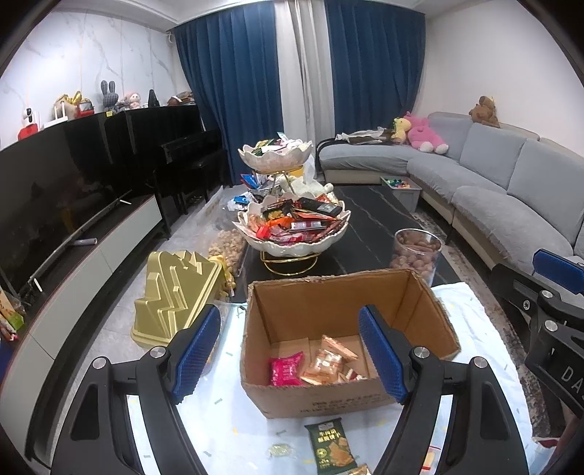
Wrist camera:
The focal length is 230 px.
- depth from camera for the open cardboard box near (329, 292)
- 304 mm.
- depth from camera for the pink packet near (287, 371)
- 289 mm.
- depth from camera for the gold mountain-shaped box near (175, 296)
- 309 mm.
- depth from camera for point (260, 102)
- 2101 mm.
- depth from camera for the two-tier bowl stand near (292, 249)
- 453 mm.
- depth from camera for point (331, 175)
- 1823 mm.
